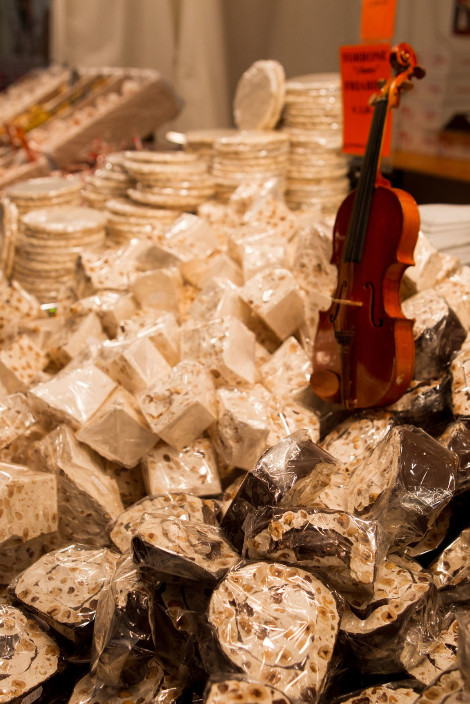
Question: How far are the violin near (372, 274) and the round white wafer disc near (260, 96) from each other? Measure in cm.
Answer: 35.7 cm.

Question: Distance of the violin neck near (366, 184) relative to the orange price tag near (360, 92)? Measure in cm.
Answer: 13.8 cm.

Question: Which one is less deep in the scene, the stack of round wafer near (315, 142) or the violin?
Answer: The violin.

Question: What is the depth value of the violin neck? Measure in cm.
Answer: 53.6 cm.

